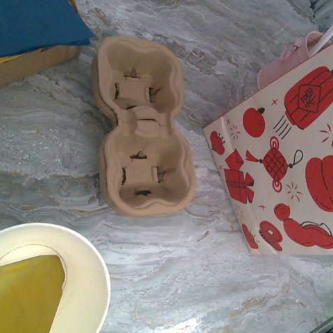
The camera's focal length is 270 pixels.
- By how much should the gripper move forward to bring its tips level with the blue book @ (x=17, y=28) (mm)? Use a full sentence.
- Along the gripper's pointing direction, the blue book @ (x=17, y=28) lies ahead of the fingertips by 219 mm.
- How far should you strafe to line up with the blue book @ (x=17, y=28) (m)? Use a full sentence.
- The left/right gap between the gripper fingers and the blue book @ (x=17, y=28) measures 0.173 m left.
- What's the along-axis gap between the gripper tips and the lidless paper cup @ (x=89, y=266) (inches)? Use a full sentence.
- Along the gripper's pointing direction, the lidless paper cup @ (x=89, y=266) lies ahead of the fingertips by 3.0 in.
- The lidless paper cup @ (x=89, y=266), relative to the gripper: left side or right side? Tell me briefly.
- The lidless paper cup @ (x=89, y=266) lies to the gripper's left.
